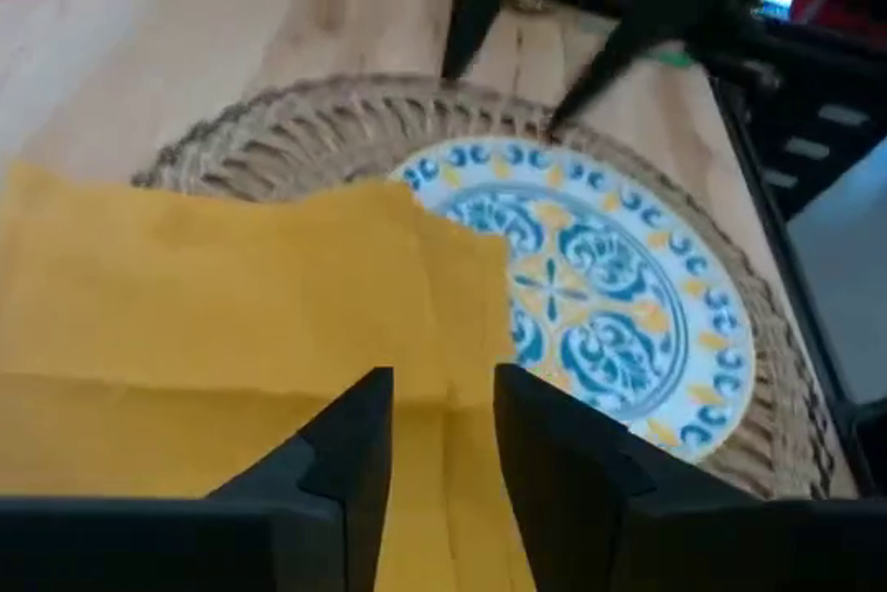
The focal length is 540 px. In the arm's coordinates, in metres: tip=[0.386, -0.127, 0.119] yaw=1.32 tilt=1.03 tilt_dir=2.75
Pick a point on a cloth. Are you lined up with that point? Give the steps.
Cloth: pixel (180, 317)
Where the gripper would land if lowered vertically: (356, 538)
Error right in the image ≈ -0.083 m
Error up in the image ≈ 0.088 m
Image right, in the arm's axes = (cos(yaw), sin(yaw)) = (cos(1.32), sin(1.32)) = (0.248, 0.969)
Image up, in the arm's axes = (-sin(yaw), cos(yaw)) = (-0.969, 0.248)
Move = error right * image right + error up * image up = -0.083 * (0.248, 0.969) + 0.088 * (-0.969, 0.248) = (-0.106, -0.059) m
New position = tip + move = (0.386, -0.127) + (-0.106, -0.059) = (0.280, -0.186) m
Distance to move = sqrt((-0.106)^2 + (-0.059)^2) = 0.121 m
Lined up (within 0.02 m)? 0.121 >= 0.02, so no
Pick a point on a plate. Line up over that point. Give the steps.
Plate: pixel (630, 319)
Where the gripper would land if lowered vertically: (356, 538)
Error right in the image ≈ 0.136 m
Error up in the image ≈ 0.110 m
Image right, in the arm's axes = (cos(yaw), sin(yaw)) = (cos(1.32), sin(1.32)) = (0.248, 0.969)
Image up, in the arm's axes = (-sin(yaw), cos(yaw)) = (-0.969, 0.248)
Move = error right * image right + error up * image up = 0.136 * (0.248, 0.969) + 0.110 * (-0.969, 0.248) = (-0.073, 0.159) m
New position = tip + move = (0.386, -0.127) + (-0.073, 0.159) = (0.313, 0.032) m
Distance to move = sqrt((-0.073)^2 + 0.159^2) = 0.175 m
Lined up before moving (within 0.02 m)? 0.175 >= 0.02, so no
